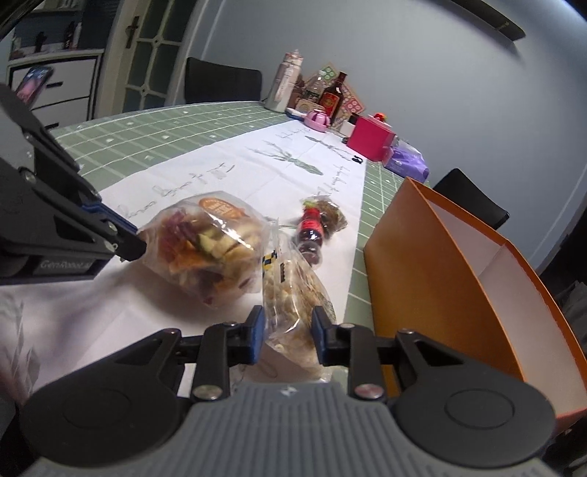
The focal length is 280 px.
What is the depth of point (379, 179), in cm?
69.4
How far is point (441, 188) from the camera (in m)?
0.905
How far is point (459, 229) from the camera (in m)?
0.327
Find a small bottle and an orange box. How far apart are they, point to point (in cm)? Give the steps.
Small bottle: pixel (310, 232), depth ~ 28.9 cm
Orange box: pixel (445, 277), depth ~ 17.7 cm
Difference across the image ~ 9.8 cm
Depth difference = 28.9 - 17.7 = 11.2 cm
Straight-line distance = sqrt(difference across the image**2 + depth difference**2) = sqrt(9.8**2 + 11.2**2) = 14.9 cm
